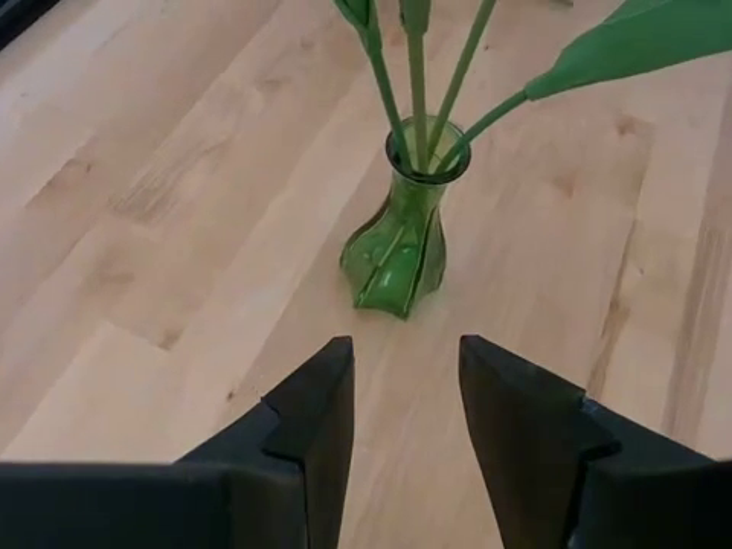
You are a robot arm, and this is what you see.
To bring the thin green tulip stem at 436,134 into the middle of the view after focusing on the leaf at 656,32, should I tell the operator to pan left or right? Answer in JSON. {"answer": "left"}
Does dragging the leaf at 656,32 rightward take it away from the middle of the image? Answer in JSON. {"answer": "yes"}
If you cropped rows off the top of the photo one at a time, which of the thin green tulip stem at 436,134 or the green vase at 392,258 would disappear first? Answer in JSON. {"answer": "the thin green tulip stem"}
